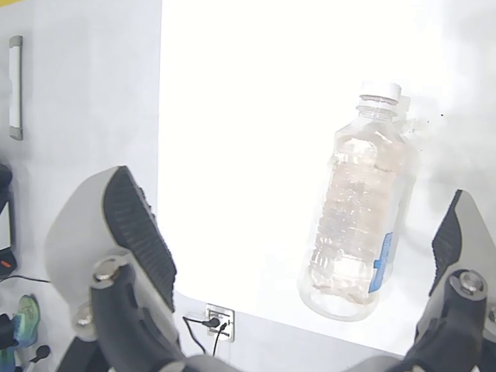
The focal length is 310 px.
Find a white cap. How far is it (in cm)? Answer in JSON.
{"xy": [389, 91], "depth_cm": 25.0}
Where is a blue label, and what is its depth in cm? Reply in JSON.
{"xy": [380, 261], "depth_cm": 23.6}
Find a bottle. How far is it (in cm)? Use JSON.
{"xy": [346, 271], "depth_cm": 28.7}
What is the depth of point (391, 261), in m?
0.27
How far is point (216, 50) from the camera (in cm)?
32.2
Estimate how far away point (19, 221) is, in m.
1.46
